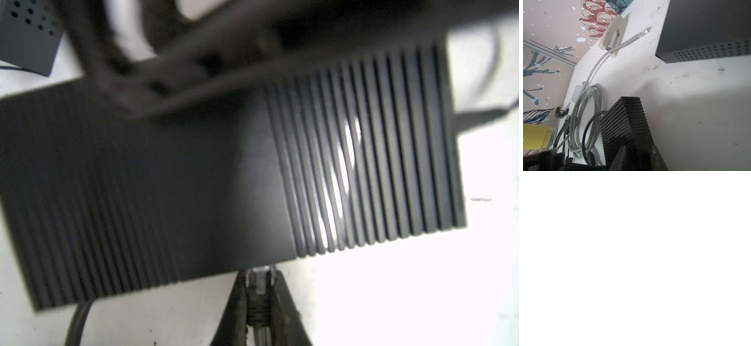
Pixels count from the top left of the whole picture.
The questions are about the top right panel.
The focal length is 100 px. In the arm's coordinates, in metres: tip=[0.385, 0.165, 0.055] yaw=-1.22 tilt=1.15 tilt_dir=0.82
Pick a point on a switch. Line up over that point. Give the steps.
Switch: pixel (623, 122)
Where the gripper would land: (636, 150)
Error right in the picture ~ -0.010 m
Error up in the picture ~ 0.024 m
Picture right, in the arm's axes = (cos(yaw), sin(yaw)) = (cos(-1.22), sin(-1.22)) = (0.344, -0.939)
Picture up, in the arm's axes = (-sin(yaw), cos(yaw)) = (0.939, 0.344)
Move = error right * picture right + error up * picture up = -0.010 * (0.344, -0.939) + 0.024 * (0.939, 0.344) = (0.019, 0.018) m
Target = tip + move = (0.385, 0.165) + (0.019, 0.018) = (0.404, 0.183) m
Length of the move = sqrt(0.019**2 + 0.018**2) = 0.026 m
Already lined up (within 0.02 m)? 0.026 >= 0.02, so no
